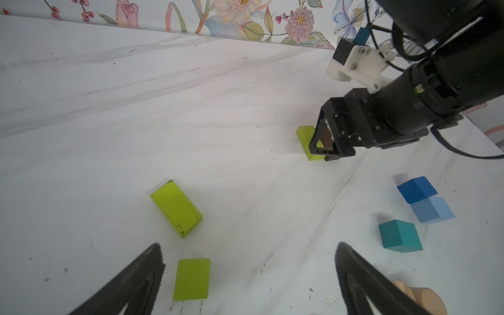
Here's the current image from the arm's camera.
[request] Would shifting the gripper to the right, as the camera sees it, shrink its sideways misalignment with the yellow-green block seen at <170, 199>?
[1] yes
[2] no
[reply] 2
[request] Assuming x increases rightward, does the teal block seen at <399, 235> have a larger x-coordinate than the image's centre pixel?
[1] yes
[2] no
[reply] 1
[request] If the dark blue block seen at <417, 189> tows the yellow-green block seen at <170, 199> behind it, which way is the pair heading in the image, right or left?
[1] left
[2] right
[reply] 2
